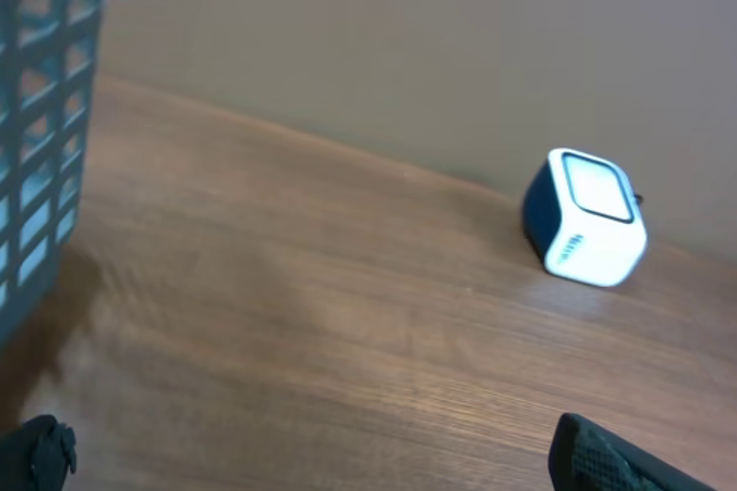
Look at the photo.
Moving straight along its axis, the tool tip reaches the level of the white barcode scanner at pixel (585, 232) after 35 centimetres.
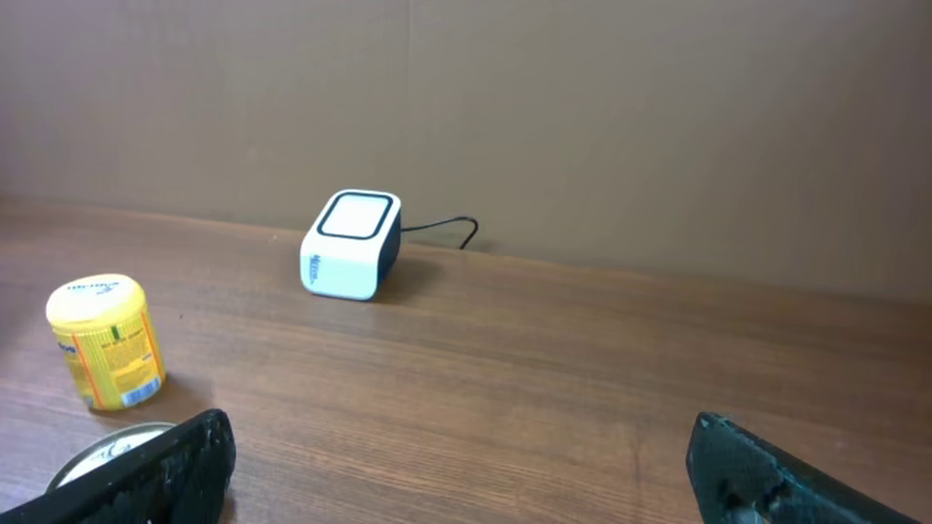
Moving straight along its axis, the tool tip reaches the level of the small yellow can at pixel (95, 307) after 21 centimetres.
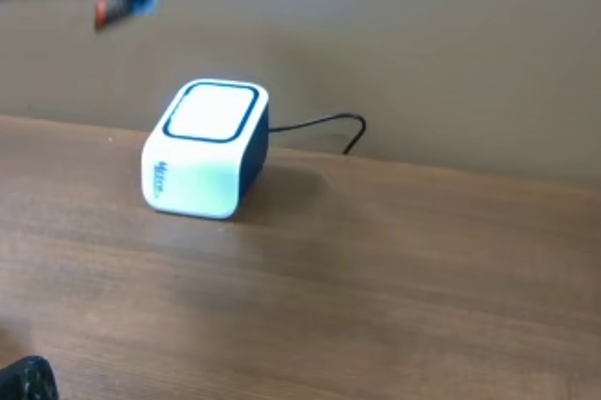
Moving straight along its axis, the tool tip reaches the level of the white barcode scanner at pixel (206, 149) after 39 centimetres.
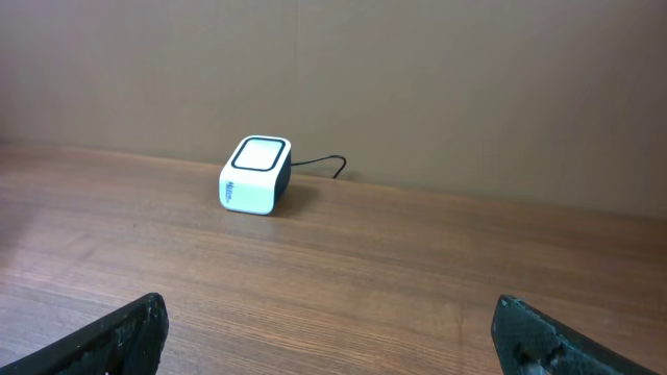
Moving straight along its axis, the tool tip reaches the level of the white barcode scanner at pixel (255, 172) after 40 centimetres.
